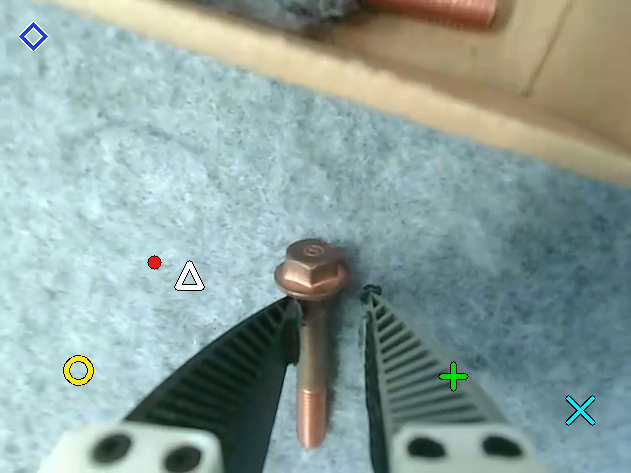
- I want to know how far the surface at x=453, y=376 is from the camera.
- 3.6 inches.
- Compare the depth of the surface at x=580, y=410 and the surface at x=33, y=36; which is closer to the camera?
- The surface at x=33, y=36.
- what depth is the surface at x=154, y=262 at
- 5.2 inches.
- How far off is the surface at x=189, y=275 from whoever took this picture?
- 5.3 inches.
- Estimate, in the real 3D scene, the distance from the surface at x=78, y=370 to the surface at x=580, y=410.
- 6.5 inches.
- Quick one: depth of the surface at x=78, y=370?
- 6.0 inches.
